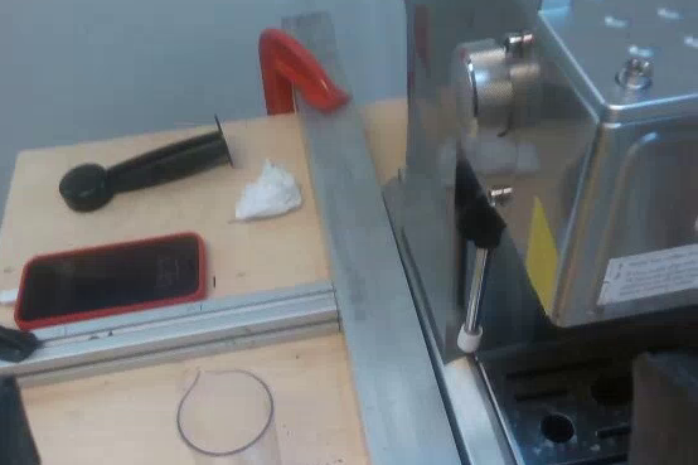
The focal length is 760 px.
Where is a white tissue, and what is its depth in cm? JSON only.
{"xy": [274, 194], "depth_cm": 65.3}
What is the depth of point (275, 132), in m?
0.746
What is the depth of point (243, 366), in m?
0.562
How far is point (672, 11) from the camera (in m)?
0.243
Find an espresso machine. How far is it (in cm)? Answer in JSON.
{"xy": [542, 200], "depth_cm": 27.9}
